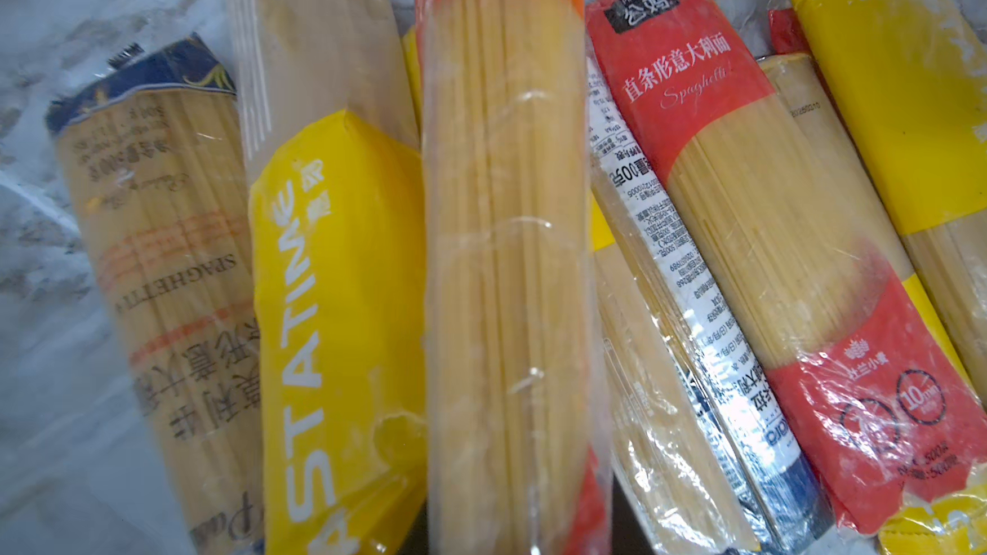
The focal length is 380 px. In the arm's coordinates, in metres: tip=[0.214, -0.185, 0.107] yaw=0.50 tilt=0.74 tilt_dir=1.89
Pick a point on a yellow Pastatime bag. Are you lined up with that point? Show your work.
Yellow Pastatime bag: at (336, 214)
Going straight down, the gripper lands at: (530, 465)
Offset right in the image ~ -0.062 m
Offset up in the image ~ 0.068 m
Image right, in the arm's axes = (cos(yaw), sin(yaw)) = (cos(0.50), sin(0.50)) = (0.878, 0.479)
Image up, in the arm's axes = (-sin(yaw), cos(yaw)) = (-0.479, 0.878)
Move = offset right * image right + offset up * image up = -0.062 * (0.878, 0.479) + 0.068 * (-0.479, 0.878) = (-0.087, 0.030) m
Goal = tip + move = (0.214, -0.185) + (-0.087, 0.030) = (0.127, -0.155) m
Length of the move = sqrt((-0.087)**2 + 0.030**2) = 0.092 m
Lined up (within 0.02 m)? 0.092 >= 0.02, so no
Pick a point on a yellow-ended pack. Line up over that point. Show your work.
Yellow-ended pack: at (328, 123)
Going straight down, the gripper lands at: (530, 465)
Offset right in the image ~ -0.070 m
Offset up in the image ~ 0.103 m
Image right, in the arm's axes = (cos(yaw), sin(yaw)) = (cos(0.50), sin(0.50)) = (0.878, 0.479)
Image up, in the arm's axes = (-sin(yaw), cos(yaw)) = (-0.479, 0.878)
Move = offset right * image right + offset up * image up = -0.070 * (0.878, 0.479) + 0.103 * (-0.479, 0.878) = (-0.111, 0.057) m
Goal = tip + move = (0.214, -0.185) + (-0.111, 0.057) = (0.103, -0.128) m
Length of the move = sqrt((-0.111)**2 + 0.057**2) = 0.125 m
Lined up before moving (within 0.02 m)? 0.125 >= 0.02, so no
